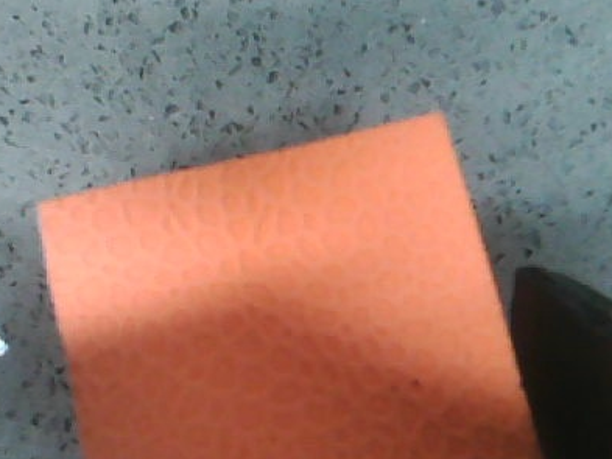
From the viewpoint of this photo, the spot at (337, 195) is 107 millimeters away.
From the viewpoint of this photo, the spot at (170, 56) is 169 millimeters away.
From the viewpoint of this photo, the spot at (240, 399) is 102 millimeters away.
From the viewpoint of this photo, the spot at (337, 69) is 172 millimeters away.
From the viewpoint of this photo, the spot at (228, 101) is 169 millimeters away.
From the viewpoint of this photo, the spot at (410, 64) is 174 millimeters away.
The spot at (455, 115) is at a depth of 174 millimeters.
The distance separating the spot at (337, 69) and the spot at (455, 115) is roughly 28 millimeters.
